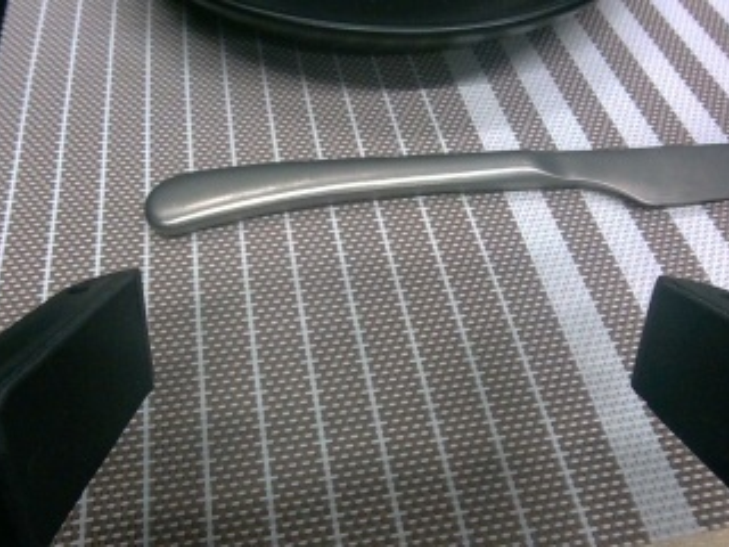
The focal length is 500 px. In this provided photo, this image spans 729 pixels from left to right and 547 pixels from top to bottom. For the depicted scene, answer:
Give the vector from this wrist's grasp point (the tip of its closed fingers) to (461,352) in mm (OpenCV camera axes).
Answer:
(18, 12, 7)

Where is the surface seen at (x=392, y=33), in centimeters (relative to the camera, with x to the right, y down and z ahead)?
(0.8, -6.6, 13.6)

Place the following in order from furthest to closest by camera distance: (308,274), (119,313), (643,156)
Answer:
(643,156) > (308,274) > (119,313)

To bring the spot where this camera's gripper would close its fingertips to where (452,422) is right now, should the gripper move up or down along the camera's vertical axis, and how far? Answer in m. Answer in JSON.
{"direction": "down", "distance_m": 0.026}

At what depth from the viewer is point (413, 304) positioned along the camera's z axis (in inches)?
4.98

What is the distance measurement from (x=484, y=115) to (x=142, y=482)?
0.14 metres

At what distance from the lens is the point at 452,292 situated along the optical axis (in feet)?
0.42

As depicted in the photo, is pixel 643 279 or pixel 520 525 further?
pixel 643 279

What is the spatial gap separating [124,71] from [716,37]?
0.21m

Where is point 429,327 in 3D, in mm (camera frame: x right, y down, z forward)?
(16, 13, 124)

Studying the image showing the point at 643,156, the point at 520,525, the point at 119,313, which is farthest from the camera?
the point at 643,156

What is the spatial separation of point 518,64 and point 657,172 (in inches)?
2.33

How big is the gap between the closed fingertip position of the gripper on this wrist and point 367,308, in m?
0.01

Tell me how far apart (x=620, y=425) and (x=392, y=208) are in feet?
0.26

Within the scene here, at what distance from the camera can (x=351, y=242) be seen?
0.14 metres

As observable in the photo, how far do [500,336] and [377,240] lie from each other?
1.60 inches

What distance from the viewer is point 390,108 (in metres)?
0.16

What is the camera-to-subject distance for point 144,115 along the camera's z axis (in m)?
0.15

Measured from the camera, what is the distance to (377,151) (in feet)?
0.50

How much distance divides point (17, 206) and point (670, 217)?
0.611 ft

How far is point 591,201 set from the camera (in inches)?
5.74

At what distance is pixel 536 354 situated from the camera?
12.2 cm

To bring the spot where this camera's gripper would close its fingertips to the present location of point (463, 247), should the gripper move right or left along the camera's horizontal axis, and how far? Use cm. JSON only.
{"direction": "right", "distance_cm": 2.1}

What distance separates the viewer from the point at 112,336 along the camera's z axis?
7.6 centimetres

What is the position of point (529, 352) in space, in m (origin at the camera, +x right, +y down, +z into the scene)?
(0.040, 0.019, 0.122)

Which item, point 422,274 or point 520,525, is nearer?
point 520,525

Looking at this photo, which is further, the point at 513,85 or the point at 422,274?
the point at 513,85
